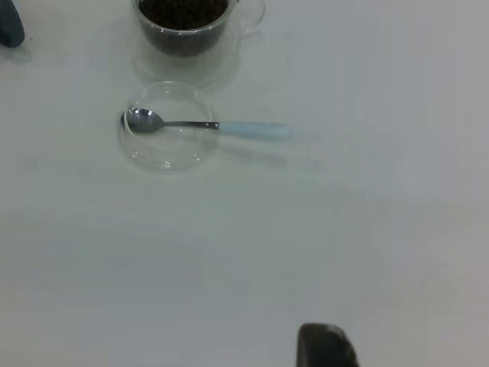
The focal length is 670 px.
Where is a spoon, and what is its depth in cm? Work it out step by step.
Position in the image: (143, 120)
Edge pixels: (126, 119), (287, 136)
Span in the image = sqrt((287 - 126)^2 + (136 - 119)^2) = 162 px
True span: about 13.9 cm
Depth = focal length * true span / span in the image = 670 * 13.9 / 162 = 57.5 cm
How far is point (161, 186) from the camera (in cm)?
55.1
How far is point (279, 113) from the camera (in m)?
0.590
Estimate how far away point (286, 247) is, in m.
0.520
